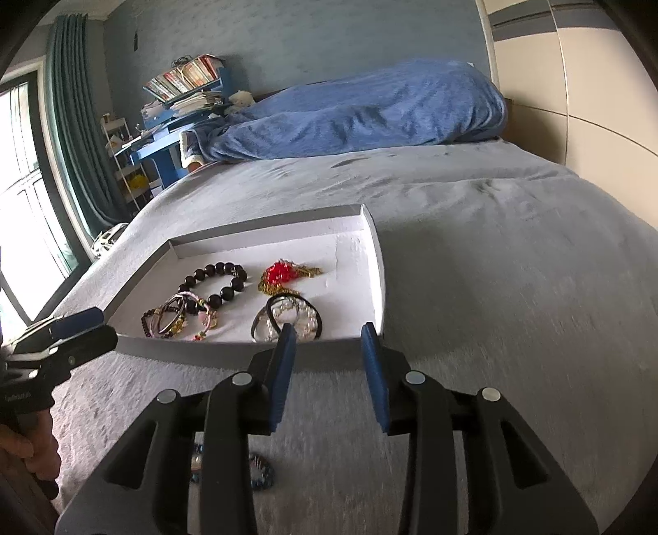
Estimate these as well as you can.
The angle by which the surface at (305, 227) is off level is 80 deg.
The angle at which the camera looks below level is 35 deg.
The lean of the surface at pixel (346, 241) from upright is 88 deg.
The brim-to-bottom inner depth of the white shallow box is 3.3 centimeters.
